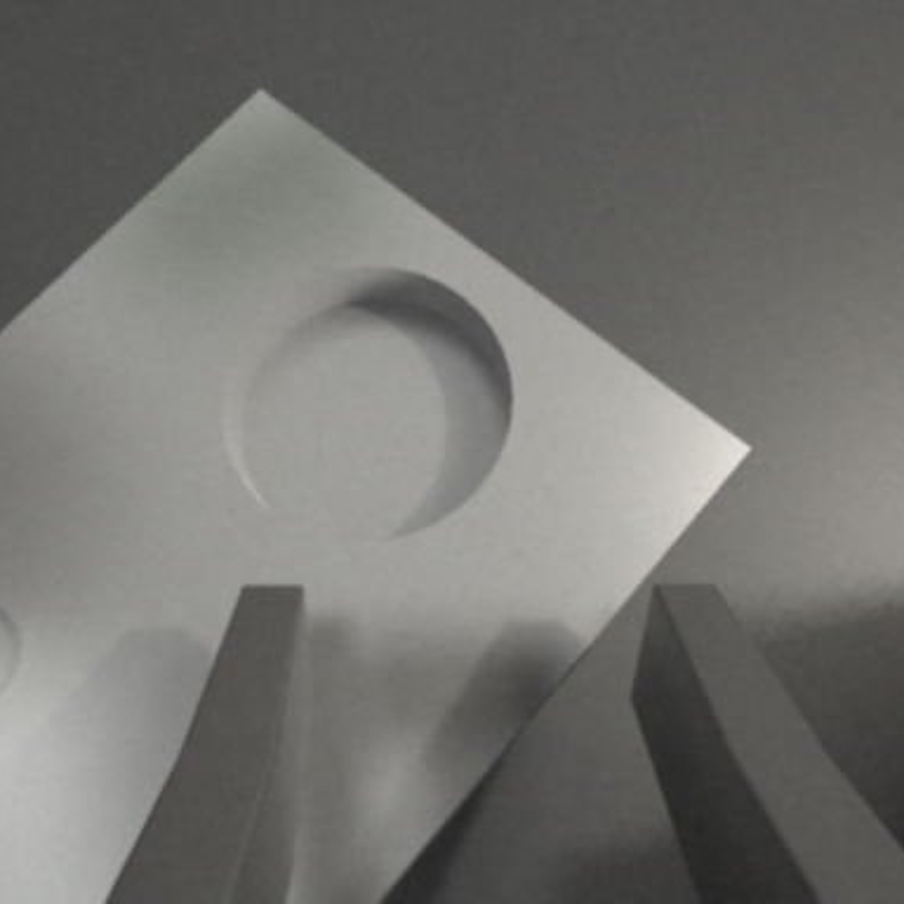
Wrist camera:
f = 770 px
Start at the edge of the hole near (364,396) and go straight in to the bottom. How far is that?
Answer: Approximately 12 millimetres.
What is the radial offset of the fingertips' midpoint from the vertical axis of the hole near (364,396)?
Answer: Approximately 45 millimetres.
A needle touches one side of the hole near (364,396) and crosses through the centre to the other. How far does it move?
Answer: Approximately 50 millimetres.
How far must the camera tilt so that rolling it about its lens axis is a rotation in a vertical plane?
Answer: Approximately 74°.
